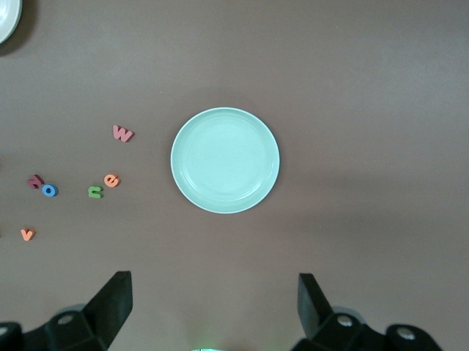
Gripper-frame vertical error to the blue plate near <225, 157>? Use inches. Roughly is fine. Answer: 2 inches up
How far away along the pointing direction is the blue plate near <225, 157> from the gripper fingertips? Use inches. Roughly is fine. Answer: 15 inches
